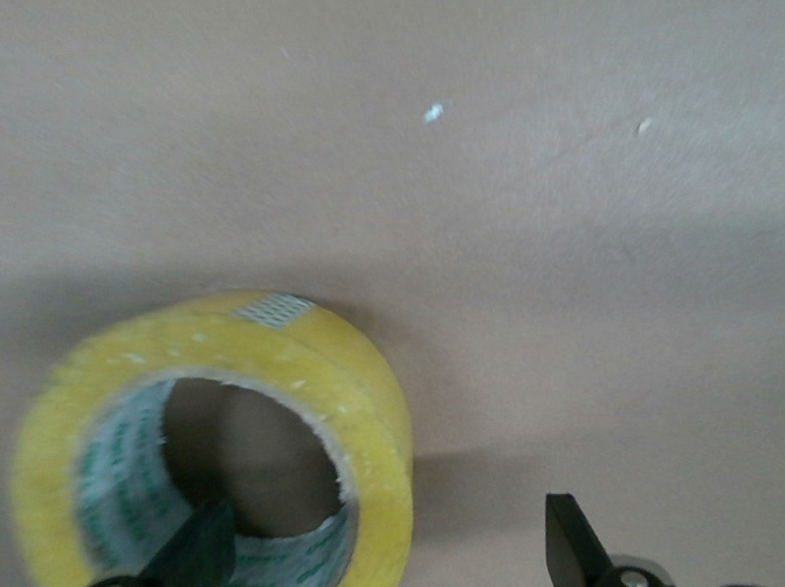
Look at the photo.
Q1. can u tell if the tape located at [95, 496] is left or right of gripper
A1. Left

